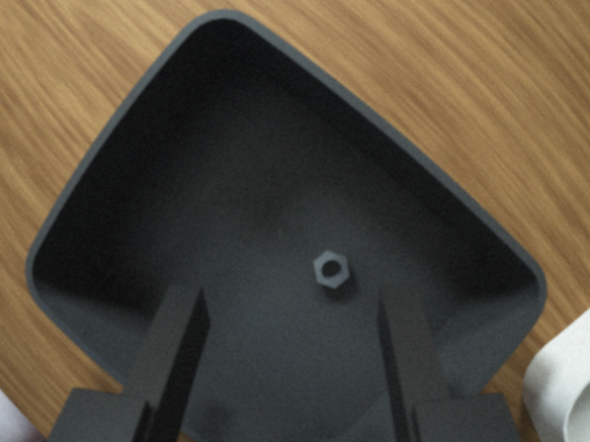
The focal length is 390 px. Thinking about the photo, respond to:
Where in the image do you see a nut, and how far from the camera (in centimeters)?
(336, 278), 19.3 centimeters

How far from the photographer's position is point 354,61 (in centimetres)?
19.6

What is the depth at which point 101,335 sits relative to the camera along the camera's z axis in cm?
15.8

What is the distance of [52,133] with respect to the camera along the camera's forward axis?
202 mm

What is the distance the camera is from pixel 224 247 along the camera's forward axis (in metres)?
0.20

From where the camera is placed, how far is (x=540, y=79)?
194 mm

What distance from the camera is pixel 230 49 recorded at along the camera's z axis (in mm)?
168

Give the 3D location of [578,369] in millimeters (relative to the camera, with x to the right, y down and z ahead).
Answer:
(154, 82, 166)

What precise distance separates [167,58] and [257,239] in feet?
0.33

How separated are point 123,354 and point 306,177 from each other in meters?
0.12

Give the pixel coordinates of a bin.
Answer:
[251,228]

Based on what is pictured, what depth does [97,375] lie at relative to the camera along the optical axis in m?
0.21

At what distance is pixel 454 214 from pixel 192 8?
0.582 feet

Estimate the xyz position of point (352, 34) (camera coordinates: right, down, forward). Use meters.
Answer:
(0.030, -0.101, 0.195)

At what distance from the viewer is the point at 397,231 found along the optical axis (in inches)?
7.80
